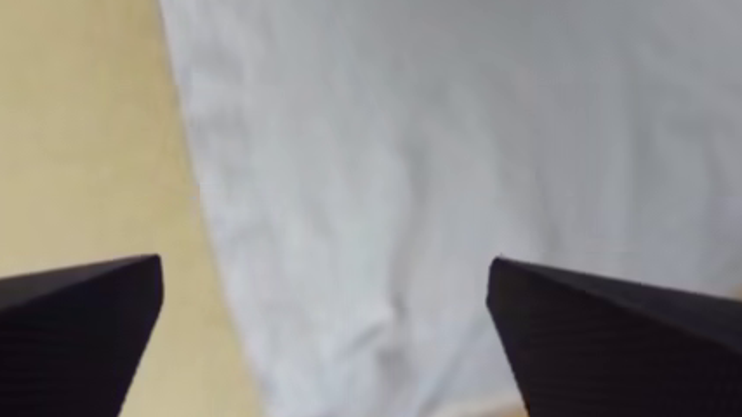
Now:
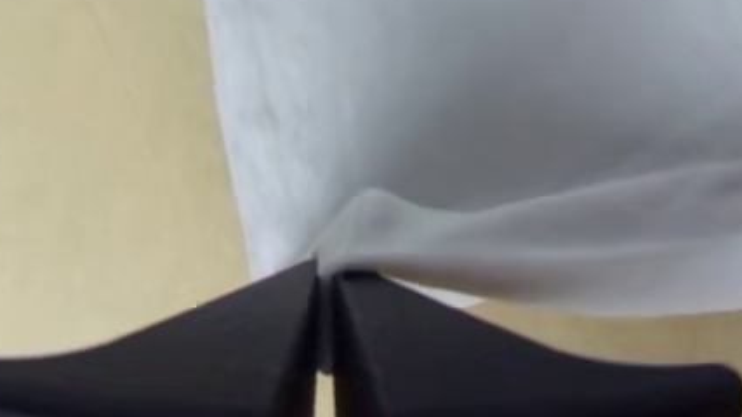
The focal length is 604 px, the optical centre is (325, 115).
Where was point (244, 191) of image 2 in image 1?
[177, 39]
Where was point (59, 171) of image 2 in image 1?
[9, 33]
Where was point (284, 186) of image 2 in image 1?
[214, 33]
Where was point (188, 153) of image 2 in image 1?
[126, 8]
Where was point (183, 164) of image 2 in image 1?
[122, 18]
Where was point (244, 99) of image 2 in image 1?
out of view
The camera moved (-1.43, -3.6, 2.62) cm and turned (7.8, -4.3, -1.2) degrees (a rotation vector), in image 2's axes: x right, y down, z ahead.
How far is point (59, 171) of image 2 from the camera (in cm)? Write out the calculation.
Same point in image 1: (9, 33)
Lens distortion: too large to triangulate
Depth ≈ 29.0 cm
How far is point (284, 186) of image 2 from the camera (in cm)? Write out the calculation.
Same point in image 1: (214, 33)
Lens distortion: small
With the camera's turn undone = (214, 33) rotated by (-7.8, 4.3, 1.2) degrees = (262, 114)
Shift in y = 114 − 186 = -72 px
Pixels from centre = 114 − 115 = -1 px
Depth = (focal length × move down − pixels from centre × move ahead) ÷ shift = (604 × (-3.6) − (-1) × 2.62) ÷ (-72) = (-2174.4 − (-2.62)) ÷ (-72) = -2171.78 ÷ (-72) = 30.2 cm
